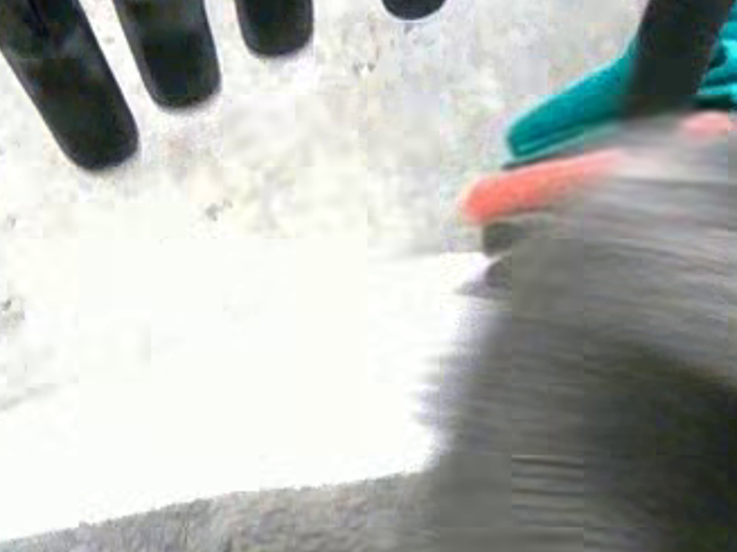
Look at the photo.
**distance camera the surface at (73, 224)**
74.6 centimeters

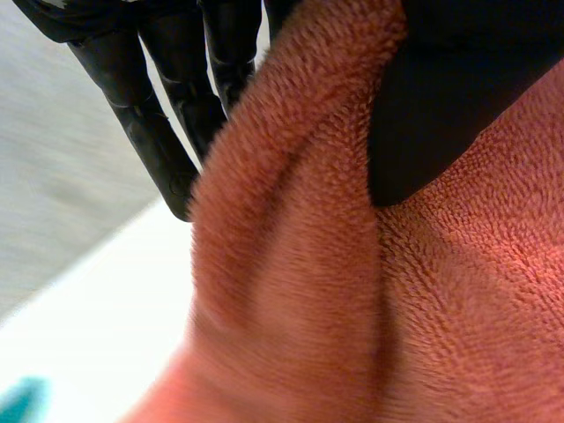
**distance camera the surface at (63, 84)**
52.7 centimeters

